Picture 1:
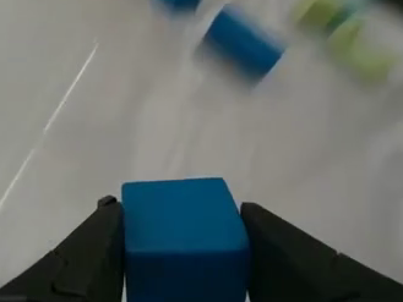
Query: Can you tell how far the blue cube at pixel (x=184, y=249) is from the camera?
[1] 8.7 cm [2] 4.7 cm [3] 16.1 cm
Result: 1
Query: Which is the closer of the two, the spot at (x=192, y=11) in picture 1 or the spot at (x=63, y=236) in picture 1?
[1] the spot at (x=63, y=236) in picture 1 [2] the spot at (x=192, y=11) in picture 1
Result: 1
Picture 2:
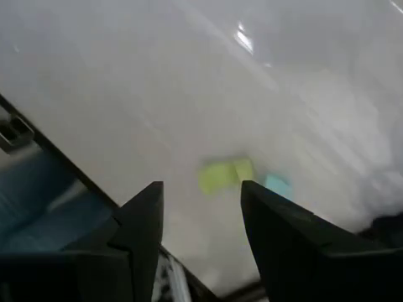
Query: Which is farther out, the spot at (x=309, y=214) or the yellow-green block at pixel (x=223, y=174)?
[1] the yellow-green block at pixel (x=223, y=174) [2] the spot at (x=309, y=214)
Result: 1
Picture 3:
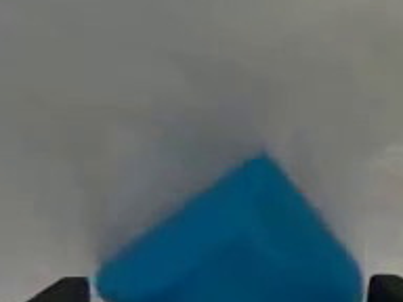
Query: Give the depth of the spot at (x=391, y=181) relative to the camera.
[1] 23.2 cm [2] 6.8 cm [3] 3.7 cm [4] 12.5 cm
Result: 4
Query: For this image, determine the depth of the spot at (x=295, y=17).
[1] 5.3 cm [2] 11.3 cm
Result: 2
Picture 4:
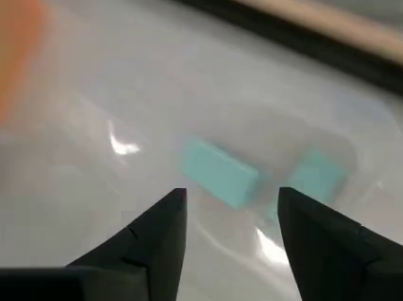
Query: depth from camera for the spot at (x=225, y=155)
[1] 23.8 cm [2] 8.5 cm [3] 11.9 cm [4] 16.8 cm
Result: 1
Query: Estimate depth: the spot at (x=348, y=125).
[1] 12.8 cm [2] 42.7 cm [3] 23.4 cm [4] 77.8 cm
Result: 3
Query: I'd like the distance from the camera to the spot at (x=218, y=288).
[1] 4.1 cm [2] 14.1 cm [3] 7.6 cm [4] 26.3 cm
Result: 4
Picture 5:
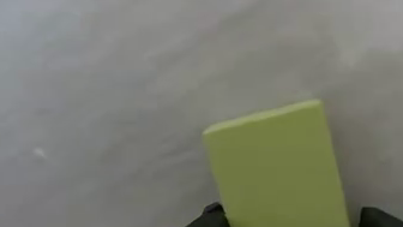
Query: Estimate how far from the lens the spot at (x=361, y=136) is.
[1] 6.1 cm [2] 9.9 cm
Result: 2
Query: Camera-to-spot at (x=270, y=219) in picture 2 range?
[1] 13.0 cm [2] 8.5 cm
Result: 2
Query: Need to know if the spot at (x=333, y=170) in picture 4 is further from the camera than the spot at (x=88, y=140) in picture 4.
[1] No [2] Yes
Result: 1
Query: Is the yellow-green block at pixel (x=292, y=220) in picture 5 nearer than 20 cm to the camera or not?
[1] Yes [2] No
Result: 1
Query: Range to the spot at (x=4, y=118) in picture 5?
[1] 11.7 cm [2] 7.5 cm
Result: 1
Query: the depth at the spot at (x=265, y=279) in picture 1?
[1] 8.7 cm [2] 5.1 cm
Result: 1
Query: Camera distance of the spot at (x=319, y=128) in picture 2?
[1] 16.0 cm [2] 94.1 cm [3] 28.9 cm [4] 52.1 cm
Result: 3
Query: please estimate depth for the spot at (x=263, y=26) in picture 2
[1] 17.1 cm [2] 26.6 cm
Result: 2
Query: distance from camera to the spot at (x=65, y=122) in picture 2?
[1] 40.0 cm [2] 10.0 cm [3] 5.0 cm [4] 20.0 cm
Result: 1
